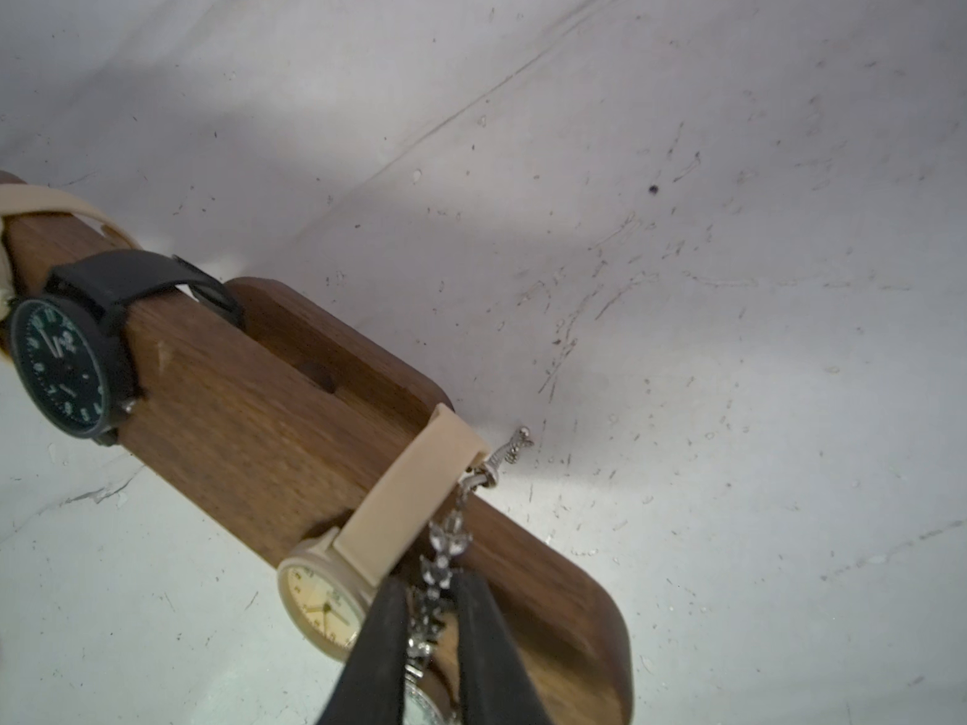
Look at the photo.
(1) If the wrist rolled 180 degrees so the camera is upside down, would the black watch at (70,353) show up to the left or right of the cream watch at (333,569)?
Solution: right
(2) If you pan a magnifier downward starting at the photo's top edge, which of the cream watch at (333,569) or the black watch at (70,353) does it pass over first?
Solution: the black watch
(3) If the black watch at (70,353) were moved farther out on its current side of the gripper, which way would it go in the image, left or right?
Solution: left
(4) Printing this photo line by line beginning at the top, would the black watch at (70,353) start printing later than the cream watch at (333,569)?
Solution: no
